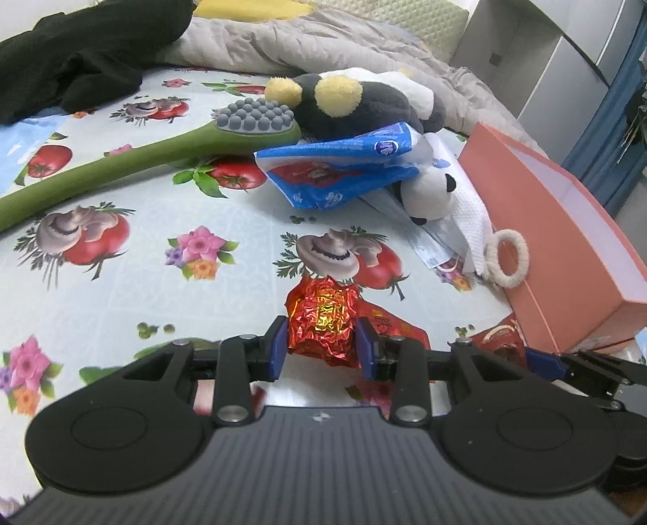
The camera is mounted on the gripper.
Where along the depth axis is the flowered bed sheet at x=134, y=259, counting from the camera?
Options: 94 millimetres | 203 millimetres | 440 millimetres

203 millimetres

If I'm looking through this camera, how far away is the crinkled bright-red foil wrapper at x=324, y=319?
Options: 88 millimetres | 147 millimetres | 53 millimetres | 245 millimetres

147 millimetres

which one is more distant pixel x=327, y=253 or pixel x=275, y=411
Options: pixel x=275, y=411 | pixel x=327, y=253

pixel x=327, y=253

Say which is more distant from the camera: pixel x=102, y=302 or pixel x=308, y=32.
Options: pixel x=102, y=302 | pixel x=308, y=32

pixel x=308, y=32

